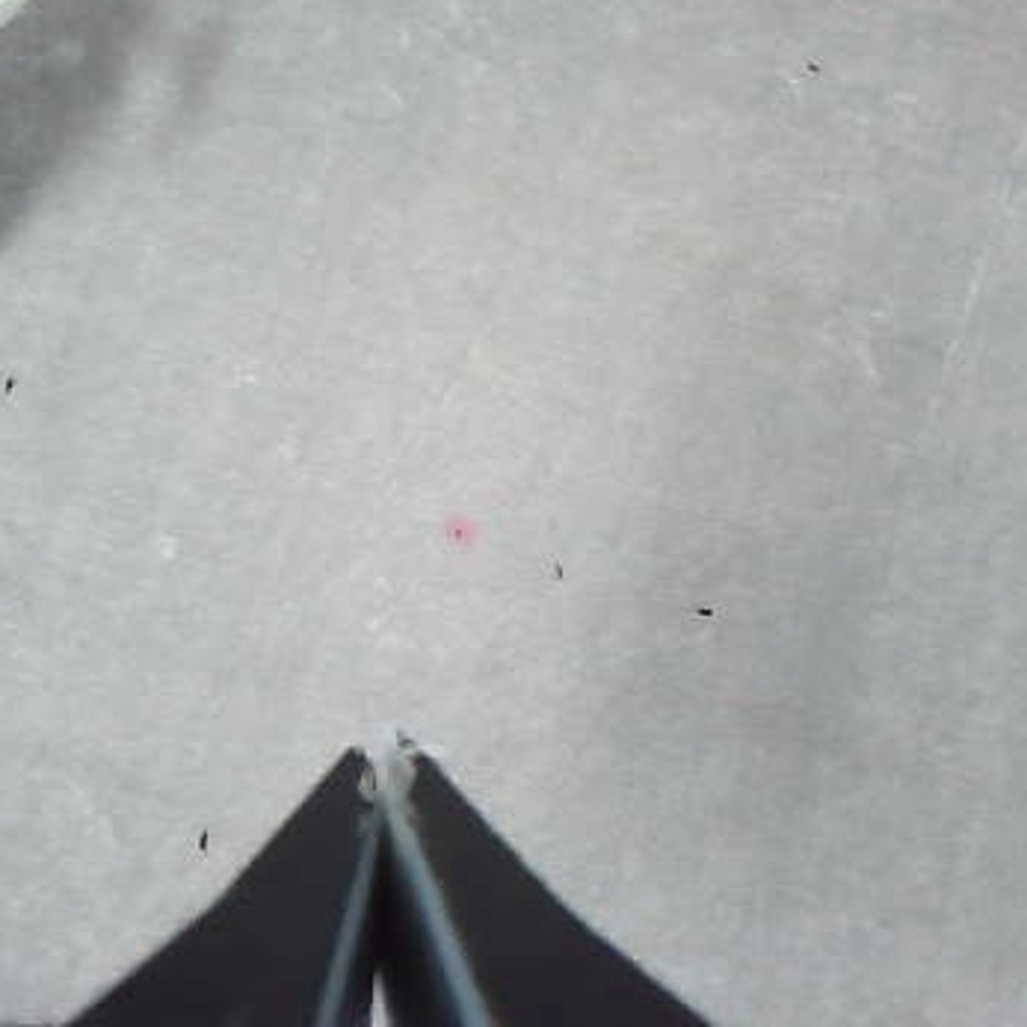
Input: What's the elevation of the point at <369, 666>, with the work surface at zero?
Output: About 0.0 in.
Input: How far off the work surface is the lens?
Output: About 16.7 in.
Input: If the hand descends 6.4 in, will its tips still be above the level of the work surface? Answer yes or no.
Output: Yes.
